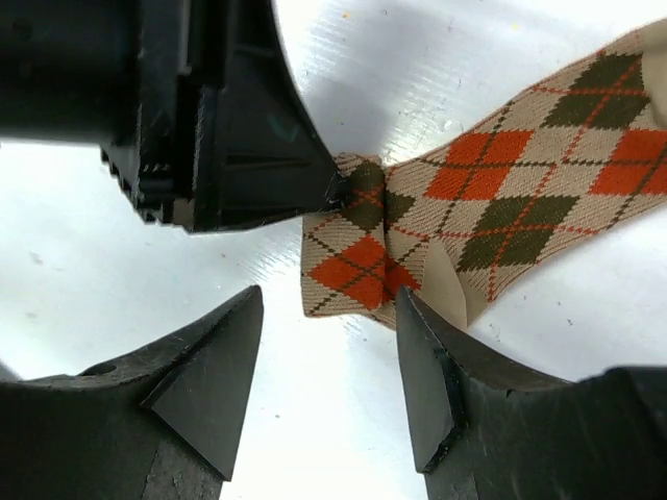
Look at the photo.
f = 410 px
Query: Along the viewing direction, how far away is the spot at [361, 127]?
[1] 22.3 centimeters
[2] 11.1 centimeters
Result: [1]
Query: What depth does the camera see the spot at [263, 39] at?
[1] 95.8 centimeters
[2] 49.7 centimeters
[3] 13.4 centimeters
[4] 25.8 centimeters
Result: [3]
Query: Tell me the distance from the viewpoint to the spot at [250, 466].
[1] 14.6 centimeters
[2] 24.1 centimeters
Result: [2]
Query: Let me know the depth of the spot at [169, 170].
[1] 6.4 centimeters
[2] 12.7 centimeters
Result: [2]
Query: Do you think the spot at [191, 246] or the spot at [419, 47] is closer to the camera?
[1] the spot at [419, 47]
[2] the spot at [191, 246]
Result: [1]
Query: So how far away from us is the spot at [378, 44] in this picture?
[1] 2.9 centimeters
[2] 5.7 centimeters
[3] 22.1 centimeters
[4] 11.2 centimeters
Result: [3]
